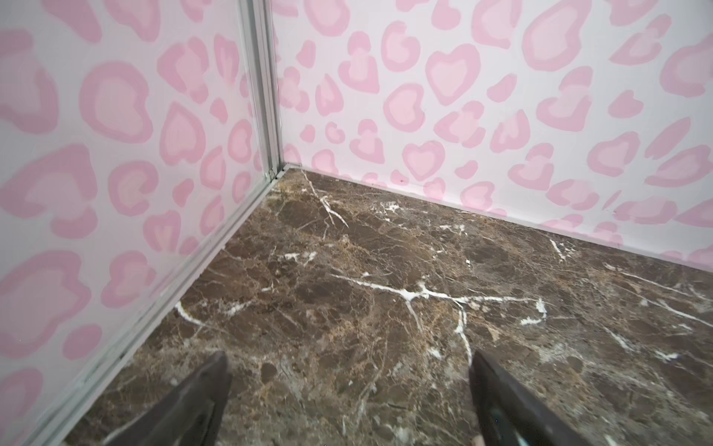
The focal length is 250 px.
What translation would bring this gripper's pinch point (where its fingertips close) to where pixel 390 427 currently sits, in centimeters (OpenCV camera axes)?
(4.0, 12.0, 12.8)

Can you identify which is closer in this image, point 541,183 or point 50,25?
point 50,25

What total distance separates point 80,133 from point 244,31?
265 millimetres

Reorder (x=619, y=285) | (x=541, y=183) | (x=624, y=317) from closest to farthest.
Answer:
(x=624, y=317) → (x=619, y=285) → (x=541, y=183)

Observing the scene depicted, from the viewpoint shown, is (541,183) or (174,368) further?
(541,183)

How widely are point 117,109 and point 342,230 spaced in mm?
288

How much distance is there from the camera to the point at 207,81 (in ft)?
1.128

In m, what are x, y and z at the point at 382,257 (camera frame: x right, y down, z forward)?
(0.051, 0.046, 0.357)

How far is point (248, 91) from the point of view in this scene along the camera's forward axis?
428 mm

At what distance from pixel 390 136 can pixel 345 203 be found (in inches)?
5.44

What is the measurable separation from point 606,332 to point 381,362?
0.285m

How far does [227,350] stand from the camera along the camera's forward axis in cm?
25.5

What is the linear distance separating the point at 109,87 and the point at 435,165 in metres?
0.446

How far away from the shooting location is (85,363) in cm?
26.7

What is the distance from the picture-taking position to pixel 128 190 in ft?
0.908

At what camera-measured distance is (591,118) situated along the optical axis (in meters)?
0.353

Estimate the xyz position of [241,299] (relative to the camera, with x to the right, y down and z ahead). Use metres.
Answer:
(-0.123, 0.084, 0.295)

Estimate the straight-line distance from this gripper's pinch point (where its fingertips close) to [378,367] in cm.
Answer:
18.7

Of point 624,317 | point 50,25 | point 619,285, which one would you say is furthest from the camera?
point 619,285

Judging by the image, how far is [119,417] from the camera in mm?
210

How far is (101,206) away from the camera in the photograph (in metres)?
0.255

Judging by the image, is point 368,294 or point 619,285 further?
point 619,285

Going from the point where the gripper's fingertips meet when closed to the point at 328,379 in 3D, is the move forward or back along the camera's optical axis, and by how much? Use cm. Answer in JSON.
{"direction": "forward", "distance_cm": 15.0}

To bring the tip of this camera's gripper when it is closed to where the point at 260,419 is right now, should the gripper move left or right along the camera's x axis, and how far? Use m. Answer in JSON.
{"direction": "left", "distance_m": 0.074}

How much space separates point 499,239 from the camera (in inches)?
15.82

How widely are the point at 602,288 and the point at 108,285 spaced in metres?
0.632

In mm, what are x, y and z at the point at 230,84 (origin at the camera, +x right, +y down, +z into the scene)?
(-179, -200, 386)
